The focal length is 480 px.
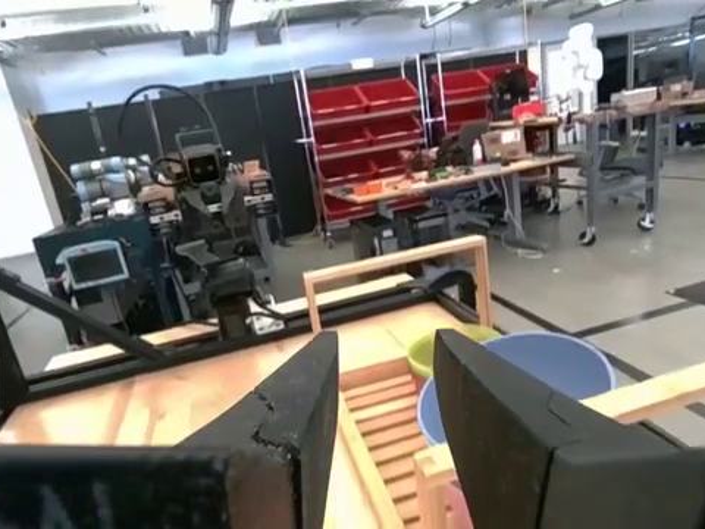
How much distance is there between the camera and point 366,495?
1.474ft

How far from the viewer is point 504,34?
5244 millimetres

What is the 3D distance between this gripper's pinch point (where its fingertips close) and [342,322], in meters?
0.754

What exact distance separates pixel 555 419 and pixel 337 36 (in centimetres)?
547.5

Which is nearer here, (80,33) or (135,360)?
(135,360)

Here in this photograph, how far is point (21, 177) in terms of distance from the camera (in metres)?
4.455

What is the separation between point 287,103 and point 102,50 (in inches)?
76.04

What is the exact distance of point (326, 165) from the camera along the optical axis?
14.409 ft

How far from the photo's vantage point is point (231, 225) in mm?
630

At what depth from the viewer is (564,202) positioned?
15.503ft

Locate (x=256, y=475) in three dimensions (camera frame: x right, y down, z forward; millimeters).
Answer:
(-8, 18, 40)

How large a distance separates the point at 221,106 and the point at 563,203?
344.3 centimetres

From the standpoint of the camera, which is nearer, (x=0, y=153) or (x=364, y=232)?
(x=364, y=232)

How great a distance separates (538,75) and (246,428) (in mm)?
5668

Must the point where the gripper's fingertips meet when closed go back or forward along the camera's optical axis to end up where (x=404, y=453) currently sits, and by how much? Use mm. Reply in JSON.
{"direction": "forward", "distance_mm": 388}

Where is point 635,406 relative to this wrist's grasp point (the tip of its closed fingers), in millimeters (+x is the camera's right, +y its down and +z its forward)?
(150, 60, 157)

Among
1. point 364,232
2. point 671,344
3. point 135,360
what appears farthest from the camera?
point 364,232

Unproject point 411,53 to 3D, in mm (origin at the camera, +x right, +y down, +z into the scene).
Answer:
(631, -2253, 5090)

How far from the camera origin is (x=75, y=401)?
0.717m

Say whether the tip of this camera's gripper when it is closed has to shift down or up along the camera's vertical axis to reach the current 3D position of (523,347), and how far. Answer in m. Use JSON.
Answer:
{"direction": "down", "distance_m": 0.054}

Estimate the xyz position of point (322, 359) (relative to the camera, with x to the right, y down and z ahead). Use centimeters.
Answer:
(-0.6, 1.7, 8.7)

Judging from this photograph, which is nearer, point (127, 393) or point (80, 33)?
point (127, 393)

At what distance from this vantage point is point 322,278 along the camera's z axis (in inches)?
23.49

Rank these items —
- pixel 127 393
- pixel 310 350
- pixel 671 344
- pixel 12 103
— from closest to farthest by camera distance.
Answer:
pixel 310 350 < pixel 127 393 < pixel 671 344 < pixel 12 103

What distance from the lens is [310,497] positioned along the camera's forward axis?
6.7 cm

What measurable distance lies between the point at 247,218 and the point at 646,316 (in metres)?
2.472

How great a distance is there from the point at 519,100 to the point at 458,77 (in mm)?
635
